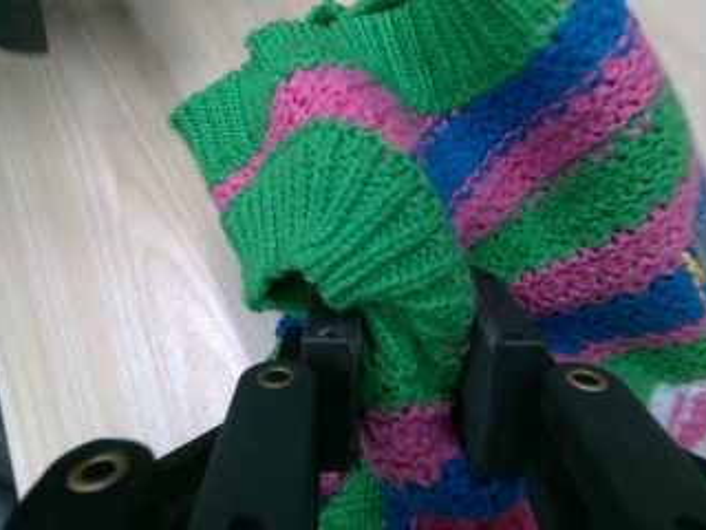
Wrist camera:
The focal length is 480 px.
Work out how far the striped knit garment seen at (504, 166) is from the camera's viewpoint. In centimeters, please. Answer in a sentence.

Relative to the camera, the striped knit garment seen at (504, 166) sits at a depth of 9.0 cm.

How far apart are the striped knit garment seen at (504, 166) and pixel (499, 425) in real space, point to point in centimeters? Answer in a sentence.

The striped knit garment seen at (504, 166) and pixel (499, 425) sit about 4.6 cm from each other.

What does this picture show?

A black robotic gripper is pinching a colourful striped knit item above a pale wood-grain surface.

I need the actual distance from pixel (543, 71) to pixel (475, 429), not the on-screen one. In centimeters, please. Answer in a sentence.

distance from pixel (543, 71) to pixel (475, 429) is roughly 6.0 cm

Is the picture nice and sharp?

Not entirely; it looks a bit soft and grainy, though the knit texture is still visible.

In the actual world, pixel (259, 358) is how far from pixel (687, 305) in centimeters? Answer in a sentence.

A straight line from pixel (259, 358) to pixel (687, 305) would be 11.1 cm long.

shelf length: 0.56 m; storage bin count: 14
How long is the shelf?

0.56 m

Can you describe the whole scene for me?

Two black gripper jaws reach in from the bottom of the view and hold a bunched-up piece of knitwear. The knit has green, pink and blue stripes with ribbed green edges. Beneath it is a light surface with a wood-grain pattern.

